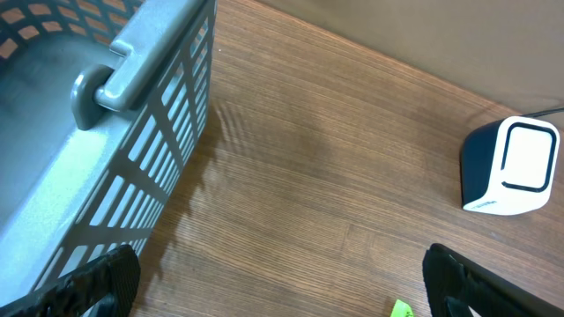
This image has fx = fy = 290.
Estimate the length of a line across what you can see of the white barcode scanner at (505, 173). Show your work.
Real size ~ 13.6 cm
Edge pixels: (500, 214), (514, 116)
Size in pixels = sqrt((514 - 500)**2 + (214 - 116)**2) = 99 px
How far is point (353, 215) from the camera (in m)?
0.382
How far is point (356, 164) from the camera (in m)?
0.405
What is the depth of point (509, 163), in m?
0.357
